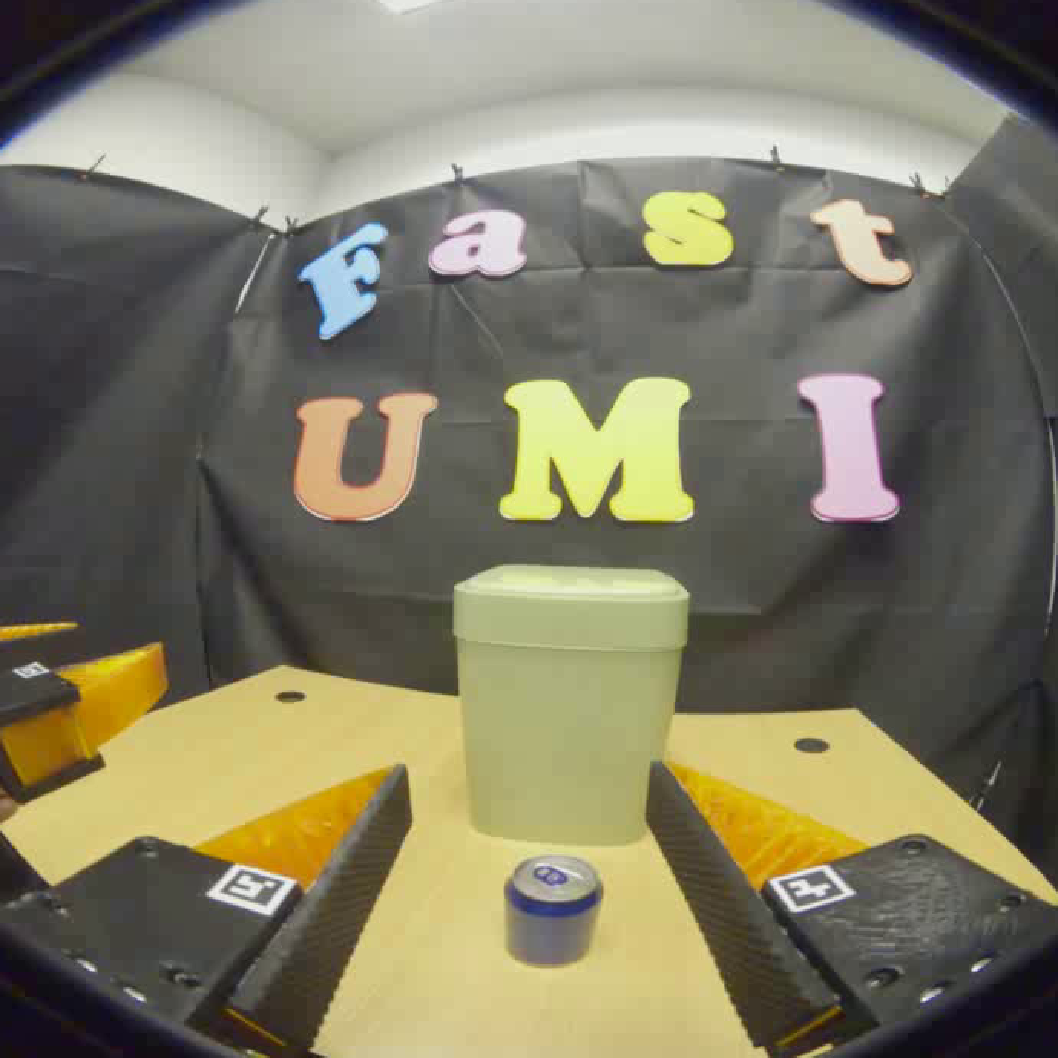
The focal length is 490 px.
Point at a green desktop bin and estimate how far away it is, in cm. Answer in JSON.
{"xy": [565, 629], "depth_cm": 38.3}
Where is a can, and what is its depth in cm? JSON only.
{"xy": [551, 885], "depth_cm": 23.2}
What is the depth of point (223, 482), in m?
0.93
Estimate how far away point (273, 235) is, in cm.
92.7
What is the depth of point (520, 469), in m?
0.89
